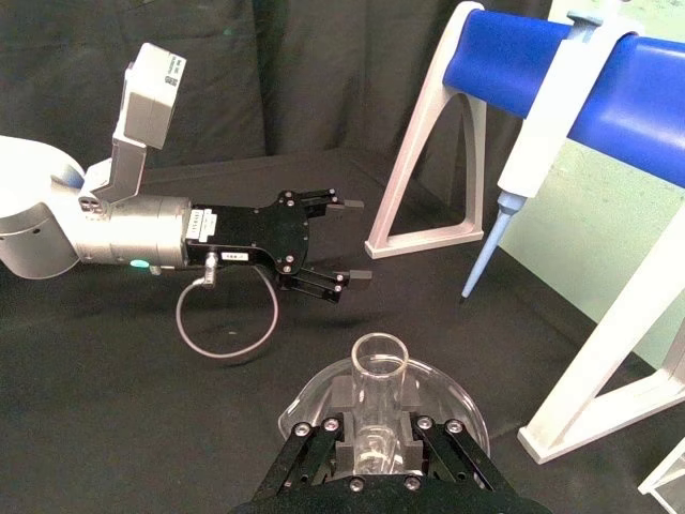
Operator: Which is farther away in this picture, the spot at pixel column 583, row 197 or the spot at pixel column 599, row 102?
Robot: The spot at pixel column 583, row 197 is deeper.
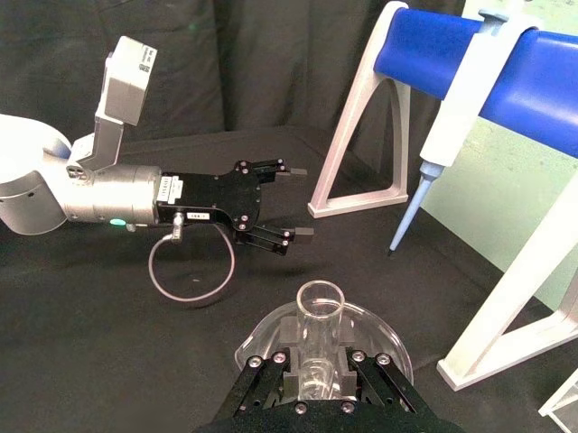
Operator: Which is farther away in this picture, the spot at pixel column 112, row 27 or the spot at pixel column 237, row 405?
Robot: The spot at pixel column 112, row 27 is deeper.
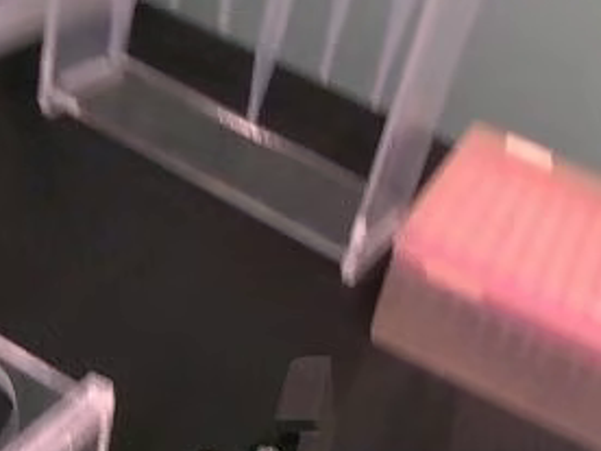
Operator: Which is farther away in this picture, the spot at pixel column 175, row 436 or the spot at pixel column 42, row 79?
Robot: The spot at pixel column 42, row 79 is deeper.
